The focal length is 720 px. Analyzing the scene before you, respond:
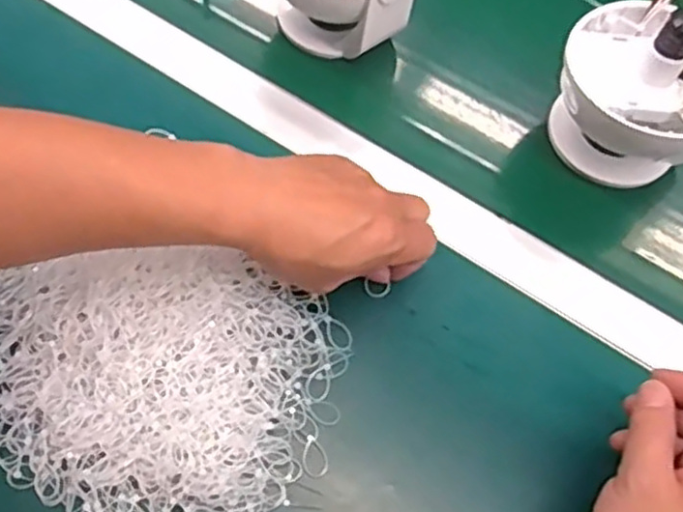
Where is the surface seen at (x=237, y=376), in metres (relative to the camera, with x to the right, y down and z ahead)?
(-0.063, 0.072, 0.427)

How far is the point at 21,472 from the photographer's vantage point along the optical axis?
0.404 metres

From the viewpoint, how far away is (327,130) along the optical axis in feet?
1.850

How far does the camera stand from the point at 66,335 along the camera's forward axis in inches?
16.49

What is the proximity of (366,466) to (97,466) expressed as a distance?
0.517 feet

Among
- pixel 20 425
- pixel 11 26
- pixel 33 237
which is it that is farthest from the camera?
pixel 11 26

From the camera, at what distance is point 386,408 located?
17.67 inches

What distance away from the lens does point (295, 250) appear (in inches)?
15.92

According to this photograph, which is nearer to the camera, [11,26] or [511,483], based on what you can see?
[511,483]

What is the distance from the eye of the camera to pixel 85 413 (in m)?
0.404

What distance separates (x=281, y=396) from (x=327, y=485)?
0.059 meters

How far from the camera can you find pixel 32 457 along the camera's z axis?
406 millimetres

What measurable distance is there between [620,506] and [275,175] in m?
0.250

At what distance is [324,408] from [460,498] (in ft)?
0.308

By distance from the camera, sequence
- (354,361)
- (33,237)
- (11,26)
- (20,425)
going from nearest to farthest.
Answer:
(33,237) → (20,425) → (354,361) → (11,26)

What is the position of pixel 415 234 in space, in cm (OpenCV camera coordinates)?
(4.3, -1.3, 44.2)

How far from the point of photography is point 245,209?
38.4 cm

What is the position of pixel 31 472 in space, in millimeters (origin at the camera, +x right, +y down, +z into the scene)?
(-182, 128, 404)

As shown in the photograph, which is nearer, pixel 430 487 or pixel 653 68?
pixel 430 487

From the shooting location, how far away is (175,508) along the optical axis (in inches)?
15.75

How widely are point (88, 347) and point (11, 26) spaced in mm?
306

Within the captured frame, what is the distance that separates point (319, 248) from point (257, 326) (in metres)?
0.073

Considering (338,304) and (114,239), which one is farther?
(338,304)
